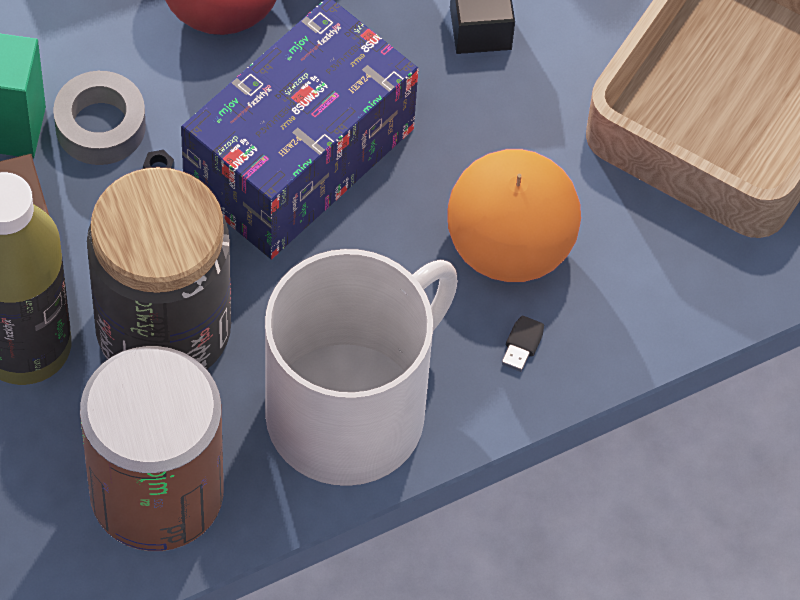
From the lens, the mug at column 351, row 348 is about 184 cm away.
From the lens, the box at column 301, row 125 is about 184 cm away.
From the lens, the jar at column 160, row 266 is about 173 cm away.
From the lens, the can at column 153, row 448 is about 169 cm away.
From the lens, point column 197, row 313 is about 177 cm away.
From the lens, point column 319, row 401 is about 172 cm away.
